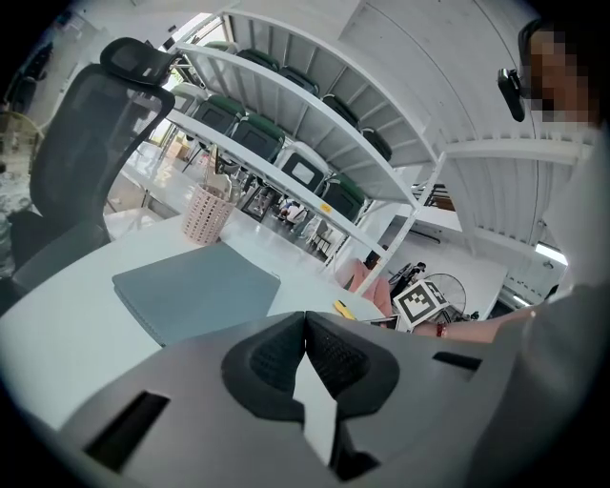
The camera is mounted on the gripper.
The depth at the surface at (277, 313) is 8.9 inches.
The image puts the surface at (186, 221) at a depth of 9.2 inches.
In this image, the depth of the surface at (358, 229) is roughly 33.5 inches.
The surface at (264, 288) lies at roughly 9.9 inches from the camera.
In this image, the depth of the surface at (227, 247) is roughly 11.3 inches.
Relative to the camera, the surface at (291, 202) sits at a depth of 216.0 inches.
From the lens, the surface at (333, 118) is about 24.1 inches away.
